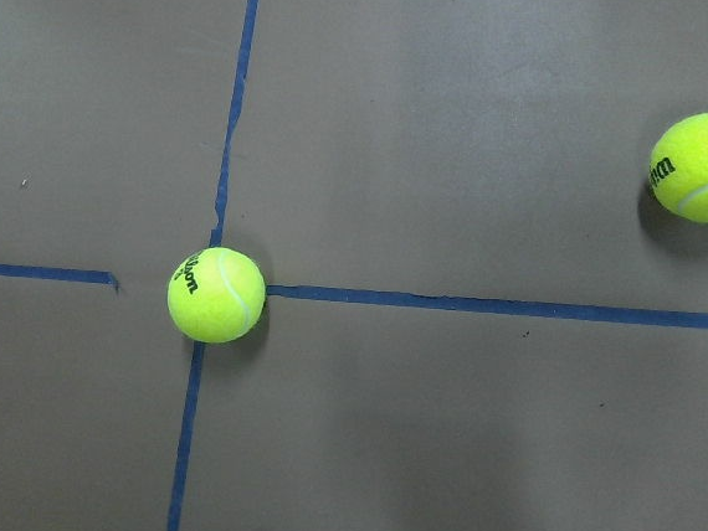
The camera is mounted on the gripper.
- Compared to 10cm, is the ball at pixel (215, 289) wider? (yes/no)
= no
